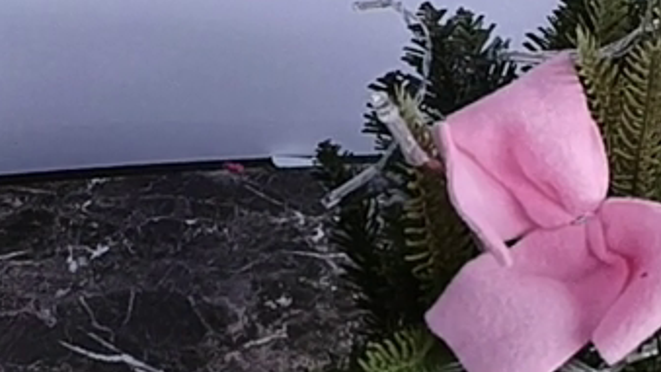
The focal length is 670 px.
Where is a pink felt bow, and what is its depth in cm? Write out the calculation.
Location: (599, 267)
Opposite edges: (446, 121), (621, 357)
Apparent size = sqrt((621 - 446)^2 + (357 - 121)^2) = 294 px
Real size ≈ 7.9 cm
Distance from the camera = focal length * real size / apparent size = 670 * 7.9 / 294 = 18.0 cm
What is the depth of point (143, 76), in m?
0.559
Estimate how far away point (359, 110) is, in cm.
76.2
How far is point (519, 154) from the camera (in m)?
0.175
